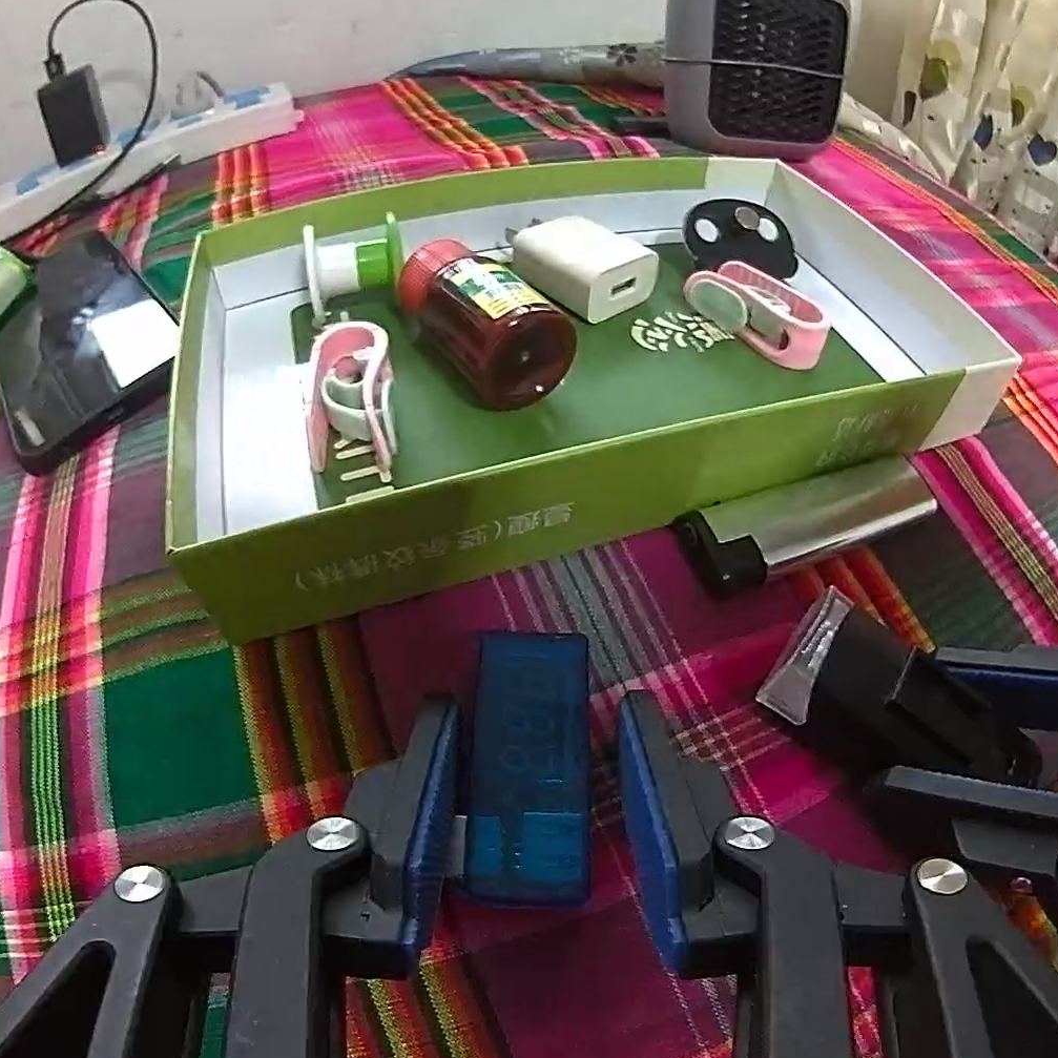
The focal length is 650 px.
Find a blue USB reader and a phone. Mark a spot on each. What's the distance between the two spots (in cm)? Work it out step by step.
Blue USB reader: at (525, 836), depth ≈ 10.2 cm
Phone: at (88, 352), depth ≈ 18.8 cm
Offset in the image plane ≈ 20.0 cm
Depth offset = 18.8 - 10.2 = 8.6 cm
Straight-line distance = sqrt(offset in the image plane^2 + depth offset^2) = sqrt(20.0^2 + 8.6^2) = 21.8 cm
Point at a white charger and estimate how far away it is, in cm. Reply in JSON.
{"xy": [578, 263], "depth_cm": 19.3}
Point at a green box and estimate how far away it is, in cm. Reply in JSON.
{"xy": [269, 542], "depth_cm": 11.2}
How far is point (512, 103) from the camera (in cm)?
37.8
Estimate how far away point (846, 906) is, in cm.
6.6
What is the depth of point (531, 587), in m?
0.147
